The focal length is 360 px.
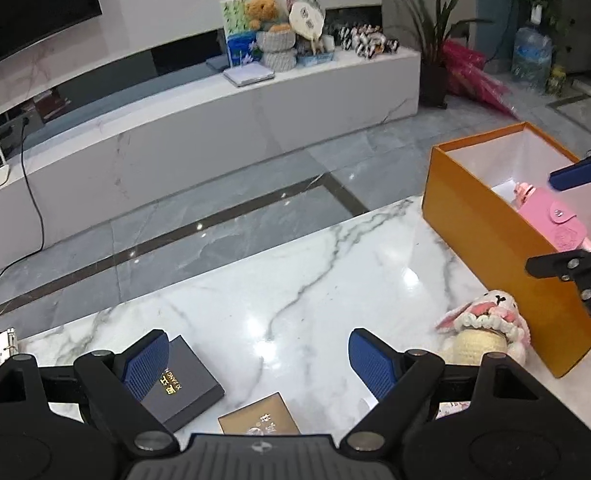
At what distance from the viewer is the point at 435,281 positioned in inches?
16.95

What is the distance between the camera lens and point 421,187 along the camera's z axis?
1211mm

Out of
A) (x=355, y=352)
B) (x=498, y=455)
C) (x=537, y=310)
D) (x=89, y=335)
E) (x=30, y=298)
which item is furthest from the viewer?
(x=30, y=298)

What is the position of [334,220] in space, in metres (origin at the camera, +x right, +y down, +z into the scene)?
(0.121, -0.060, 1.117)

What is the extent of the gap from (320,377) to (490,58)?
96.76 inches

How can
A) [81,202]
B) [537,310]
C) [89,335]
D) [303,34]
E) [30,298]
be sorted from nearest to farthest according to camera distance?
[537,310], [89,335], [30,298], [81,202], [303,34]

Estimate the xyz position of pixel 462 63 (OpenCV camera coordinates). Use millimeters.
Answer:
(840, -866, 1502)

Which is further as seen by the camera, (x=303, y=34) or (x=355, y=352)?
(x=303, y=34)

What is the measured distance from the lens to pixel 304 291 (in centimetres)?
43.6

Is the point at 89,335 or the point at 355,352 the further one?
the point at 89,335

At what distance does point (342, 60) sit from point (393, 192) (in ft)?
1.924

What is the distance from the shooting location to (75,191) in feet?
3.534

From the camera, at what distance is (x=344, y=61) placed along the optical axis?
1310 millimetres

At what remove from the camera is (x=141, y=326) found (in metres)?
0.412

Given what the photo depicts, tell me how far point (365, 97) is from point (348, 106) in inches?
3.57

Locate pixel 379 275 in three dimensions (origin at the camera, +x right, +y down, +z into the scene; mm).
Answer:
(106, 44, 445)

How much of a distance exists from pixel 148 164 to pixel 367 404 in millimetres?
1099

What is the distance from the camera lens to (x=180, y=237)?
1118mm

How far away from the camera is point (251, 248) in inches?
41.89

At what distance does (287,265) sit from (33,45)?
122.2 cm

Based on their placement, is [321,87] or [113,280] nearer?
[113,280]

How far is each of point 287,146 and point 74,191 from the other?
81.5 centimetres

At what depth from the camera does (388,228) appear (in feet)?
1.647
